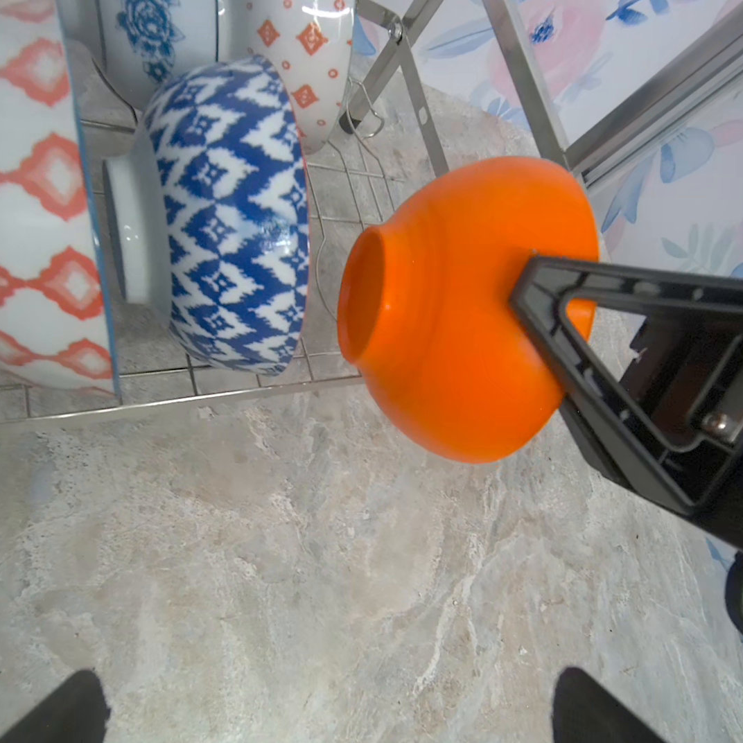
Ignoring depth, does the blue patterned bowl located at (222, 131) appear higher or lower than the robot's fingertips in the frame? higher
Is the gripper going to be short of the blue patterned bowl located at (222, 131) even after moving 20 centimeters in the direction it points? no
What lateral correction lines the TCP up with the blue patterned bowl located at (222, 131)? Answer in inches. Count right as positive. -1.3
